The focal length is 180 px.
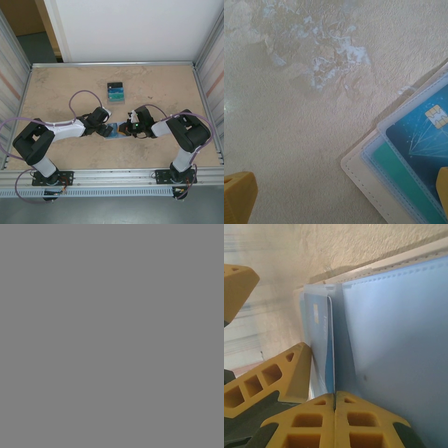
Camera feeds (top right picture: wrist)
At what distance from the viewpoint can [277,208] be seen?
0.12m

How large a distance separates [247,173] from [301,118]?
0.148 ft

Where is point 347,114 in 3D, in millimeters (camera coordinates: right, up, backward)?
(8, -1, -115)

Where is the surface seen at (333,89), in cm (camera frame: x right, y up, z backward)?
(-0.2, 1.4, -11.8)

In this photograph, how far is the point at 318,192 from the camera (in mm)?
114

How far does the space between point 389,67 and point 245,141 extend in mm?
108

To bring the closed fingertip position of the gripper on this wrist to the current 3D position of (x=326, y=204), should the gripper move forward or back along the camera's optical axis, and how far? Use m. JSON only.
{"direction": "forward", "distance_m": 0.018}

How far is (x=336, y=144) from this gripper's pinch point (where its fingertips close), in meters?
0.03

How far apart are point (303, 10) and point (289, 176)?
114mm

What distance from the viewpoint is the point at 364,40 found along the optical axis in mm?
118

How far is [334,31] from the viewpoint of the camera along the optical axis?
0.12m

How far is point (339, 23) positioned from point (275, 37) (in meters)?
0.05

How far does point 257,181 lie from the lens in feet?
0.40

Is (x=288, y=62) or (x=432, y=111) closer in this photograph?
(x=432, y=111)

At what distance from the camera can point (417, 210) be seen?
0.326 feet

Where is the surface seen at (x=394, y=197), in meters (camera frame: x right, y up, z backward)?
(0.034, -0.049, -0.103)

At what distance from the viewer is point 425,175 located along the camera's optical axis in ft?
0.32

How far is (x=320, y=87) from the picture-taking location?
12.0cm

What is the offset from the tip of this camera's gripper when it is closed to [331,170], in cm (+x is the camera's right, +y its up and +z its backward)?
(-0.7, -0.3, -2.0)

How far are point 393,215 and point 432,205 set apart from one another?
0.02m

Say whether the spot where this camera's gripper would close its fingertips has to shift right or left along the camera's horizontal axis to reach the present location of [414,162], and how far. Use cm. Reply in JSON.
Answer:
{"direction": "right", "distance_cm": 4.0}

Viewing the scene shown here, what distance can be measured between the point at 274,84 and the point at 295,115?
1.06 inches

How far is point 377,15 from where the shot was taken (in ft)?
0.39
